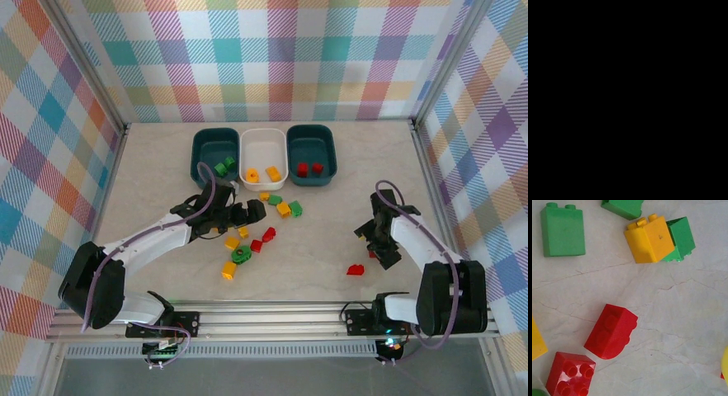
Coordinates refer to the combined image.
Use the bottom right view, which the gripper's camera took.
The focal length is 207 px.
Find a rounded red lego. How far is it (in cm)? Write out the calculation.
Position in the image: (610, 331)
Edge pixels: (598, 357), (625, 308)
Size in pixels = √((625 − 598)² + (357 − 308)²) = 56 px
True size ≈ 4.7 cm
Depth = focal length × true size / size in pixels = 207 × 4.7 / 56 = 17.4 cm
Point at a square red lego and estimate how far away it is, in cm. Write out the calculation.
Position in the image: (571, 374)
Edge pixels: (549, 371), (590, 382)
Size in pixels = √((590 − 549)² + (382 − 371)²) = 42 px
True size ≈ 3.6 cm
Depth = focal length × true size / size in pixels = 207 × 3.6 / 42 = 17.7 cm
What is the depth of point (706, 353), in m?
0.317
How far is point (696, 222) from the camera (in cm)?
29.2
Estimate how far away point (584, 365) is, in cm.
17.4
